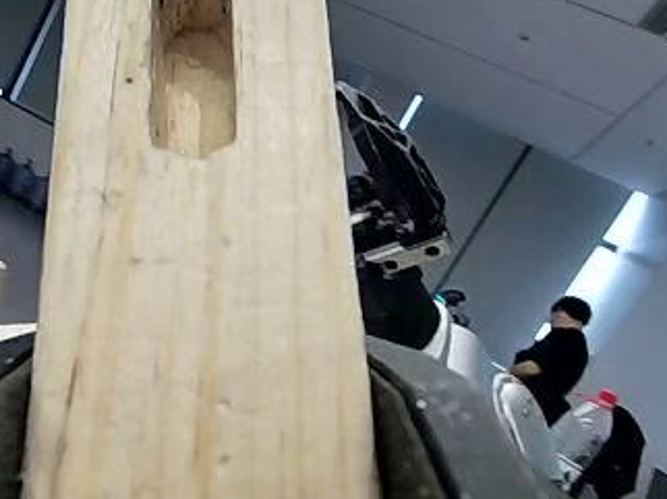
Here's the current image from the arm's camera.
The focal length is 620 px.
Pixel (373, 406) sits 7.3 centimeters from the camera.
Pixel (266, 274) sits 7.4 centimeters from the camera.
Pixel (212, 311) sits 7.1 centimeters from the camera.
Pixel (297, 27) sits 9.4 centimeters from the camera.
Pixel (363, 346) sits 7.3 centimeters from the camera.
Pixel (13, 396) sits 6.4 centimeters from the camera.
